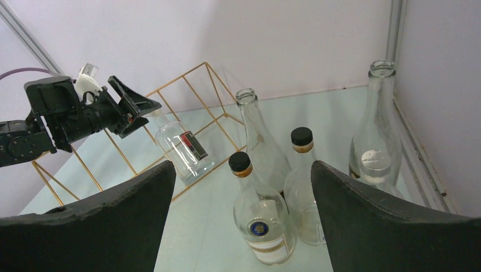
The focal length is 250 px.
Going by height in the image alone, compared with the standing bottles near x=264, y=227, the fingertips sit higher.
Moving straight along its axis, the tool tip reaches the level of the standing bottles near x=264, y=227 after 5 cm.
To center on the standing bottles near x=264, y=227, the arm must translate right.
